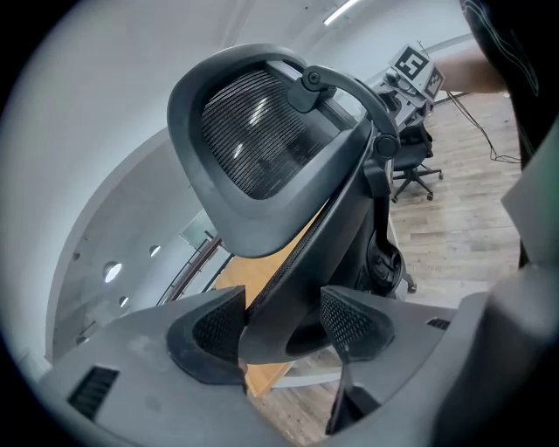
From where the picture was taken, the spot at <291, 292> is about 114mm away.
